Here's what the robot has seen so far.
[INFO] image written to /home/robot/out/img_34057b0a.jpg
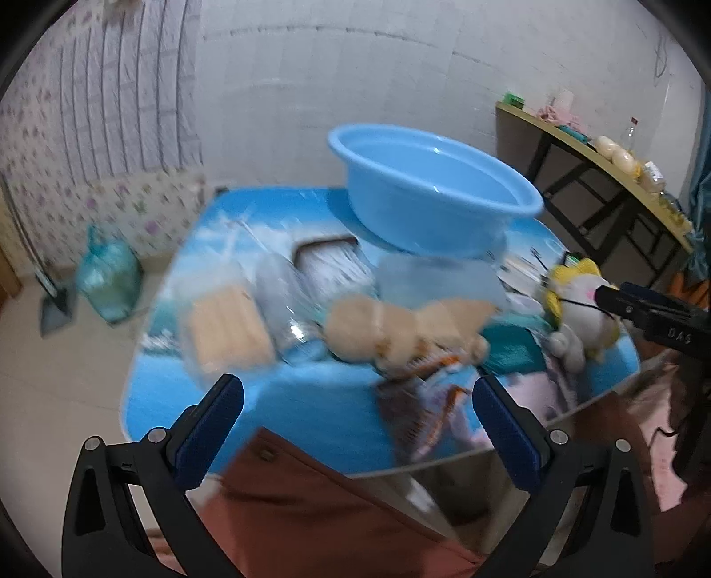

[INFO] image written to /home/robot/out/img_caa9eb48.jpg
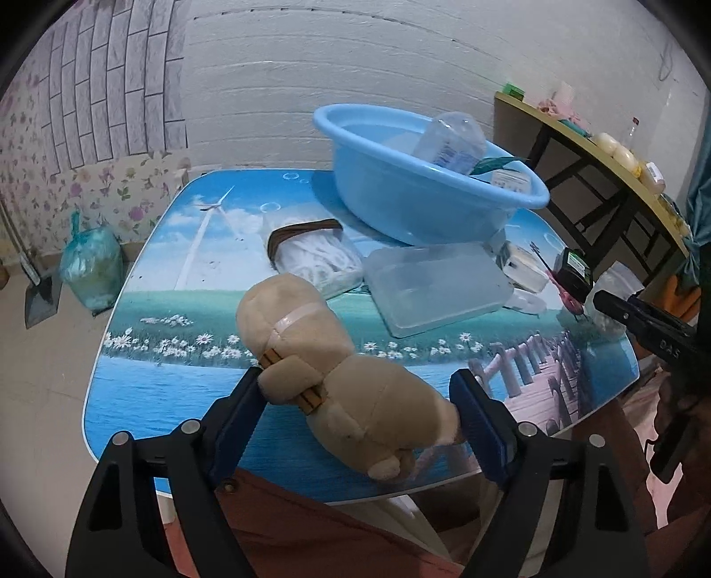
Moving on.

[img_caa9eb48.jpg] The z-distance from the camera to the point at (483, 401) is 8.3 centimetres.
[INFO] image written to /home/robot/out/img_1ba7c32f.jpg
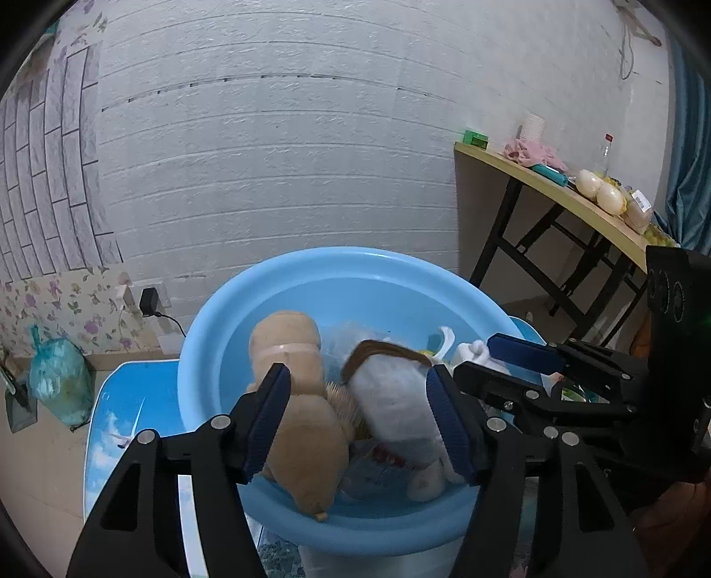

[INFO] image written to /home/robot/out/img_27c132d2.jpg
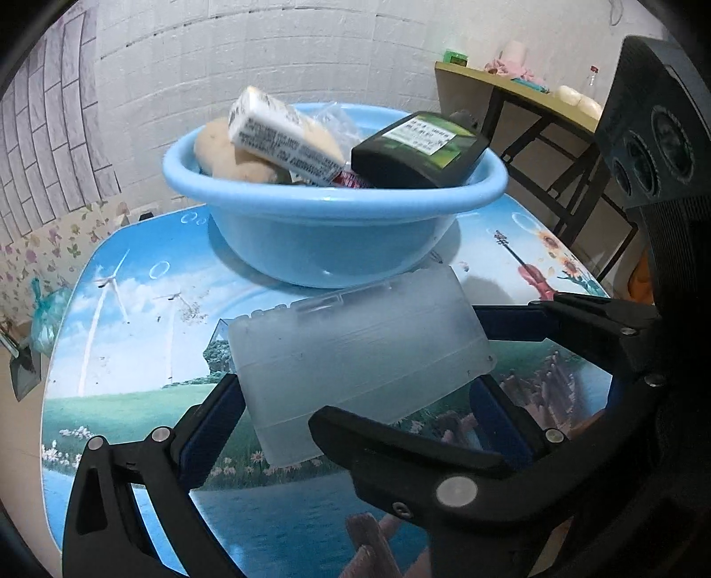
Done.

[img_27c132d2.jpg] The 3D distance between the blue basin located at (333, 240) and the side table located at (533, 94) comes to 53.6 centimetres.
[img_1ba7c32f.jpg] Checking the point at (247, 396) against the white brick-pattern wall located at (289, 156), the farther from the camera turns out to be the white brick-pattern wall located at (289, 156).
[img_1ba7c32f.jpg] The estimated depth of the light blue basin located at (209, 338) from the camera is 16.8 centimetres.
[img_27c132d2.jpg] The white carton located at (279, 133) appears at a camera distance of 10.8 centimetres.
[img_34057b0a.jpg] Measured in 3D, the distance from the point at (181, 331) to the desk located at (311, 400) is 12.0 centimetres.
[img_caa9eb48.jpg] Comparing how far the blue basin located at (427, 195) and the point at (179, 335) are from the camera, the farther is the blue basin located at (427, 195).
